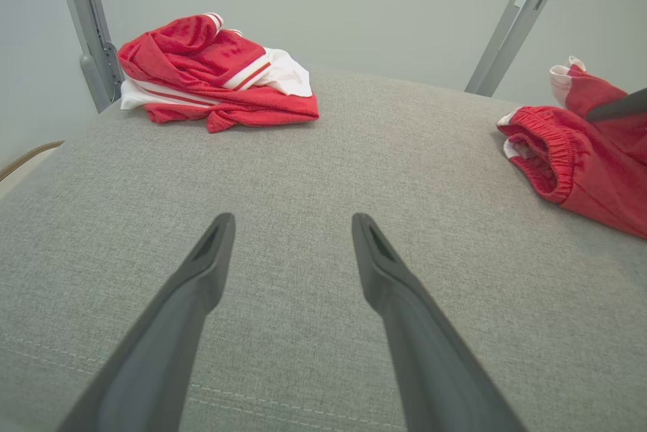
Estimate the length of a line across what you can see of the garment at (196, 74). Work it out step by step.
True size ≈ 19.4 cm
Edges: (122, 83), (296, 63)
Apparent size = √((296 − 122)² + (83 − 63)²) = 175 px
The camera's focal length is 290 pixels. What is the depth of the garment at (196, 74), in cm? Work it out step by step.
Depth = focal length × true size / apparent size = 290 × 19.4 / 175 = 32.1 cm
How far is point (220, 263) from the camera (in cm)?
8.5
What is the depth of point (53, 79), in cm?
61.8
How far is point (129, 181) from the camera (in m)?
0.248
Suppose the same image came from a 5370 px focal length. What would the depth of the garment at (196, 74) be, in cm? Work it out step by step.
Depth = focal length × true size / apparent size = 5370 × 19.4 / 175 = 595.3 cm
